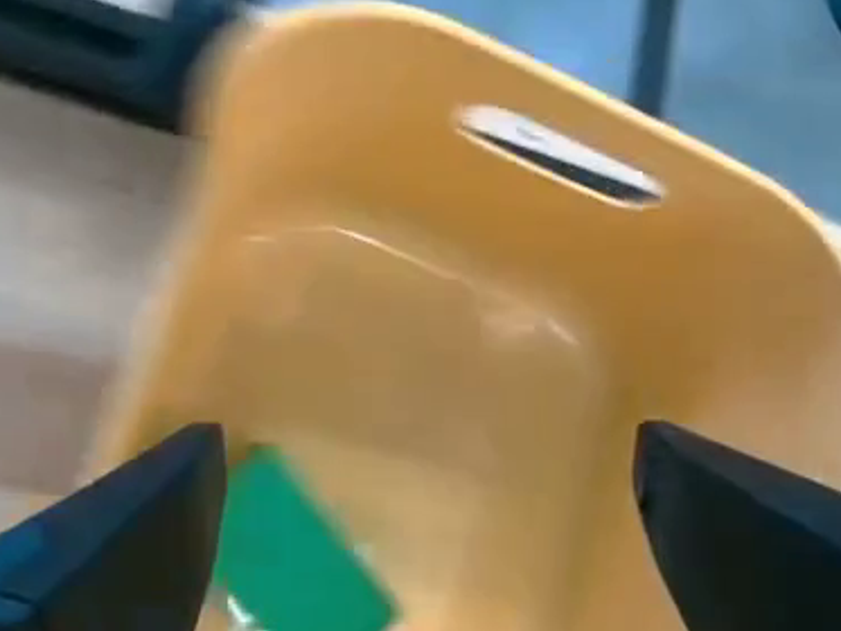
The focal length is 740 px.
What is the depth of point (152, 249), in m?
0.19
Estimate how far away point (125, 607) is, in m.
0.07
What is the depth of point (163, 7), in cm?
18.1
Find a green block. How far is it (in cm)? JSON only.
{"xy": [298, 562], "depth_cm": 16.5}
